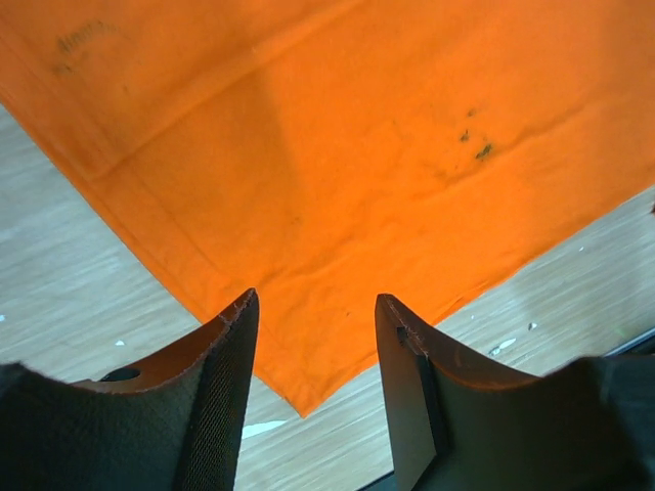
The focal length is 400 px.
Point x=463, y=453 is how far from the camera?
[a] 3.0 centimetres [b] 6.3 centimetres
[b]

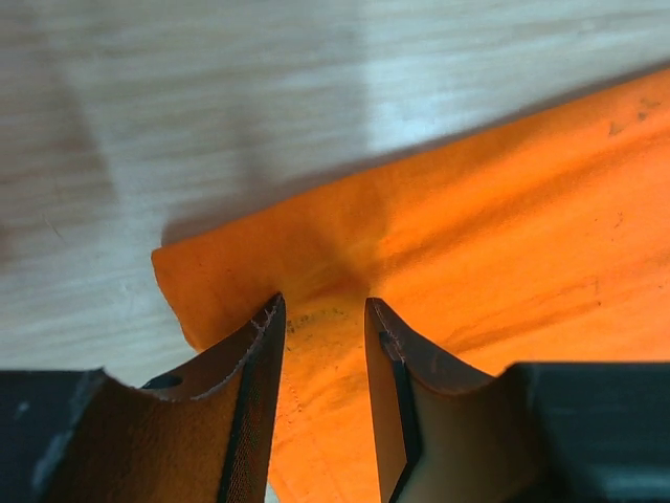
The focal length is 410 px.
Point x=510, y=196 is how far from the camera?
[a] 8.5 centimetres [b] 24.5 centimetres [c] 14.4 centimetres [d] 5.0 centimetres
[c]

